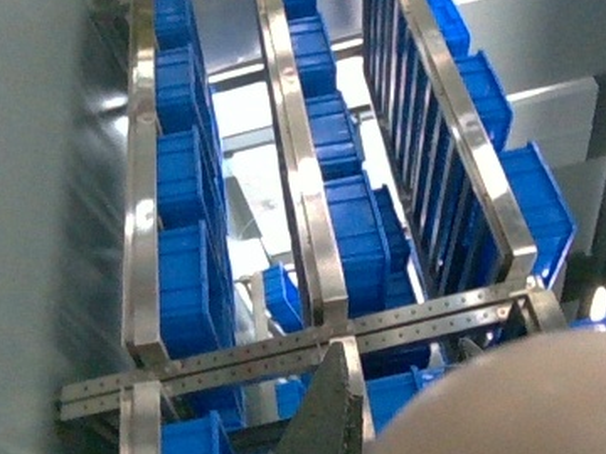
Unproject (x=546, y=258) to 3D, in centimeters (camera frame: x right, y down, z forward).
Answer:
(74.6, 9.5, 204.3)

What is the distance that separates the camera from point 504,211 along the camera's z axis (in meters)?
1.952

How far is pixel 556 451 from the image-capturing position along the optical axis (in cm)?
6.9

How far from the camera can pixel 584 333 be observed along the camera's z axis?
0.084 meters

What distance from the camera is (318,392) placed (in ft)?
0.347

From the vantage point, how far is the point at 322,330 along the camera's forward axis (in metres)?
1.977

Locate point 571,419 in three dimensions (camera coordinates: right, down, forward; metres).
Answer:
(0.029, 0.021, 0.071)

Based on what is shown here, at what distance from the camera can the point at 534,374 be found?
0.257 ft

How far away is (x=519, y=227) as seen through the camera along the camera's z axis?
1.909 meters

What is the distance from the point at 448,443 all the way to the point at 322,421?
27 millimetres

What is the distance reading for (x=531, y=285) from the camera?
6.119 feet

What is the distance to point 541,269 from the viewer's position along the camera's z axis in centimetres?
207.8

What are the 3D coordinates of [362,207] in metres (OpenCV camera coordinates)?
(0.189, -0.062, 2.117)
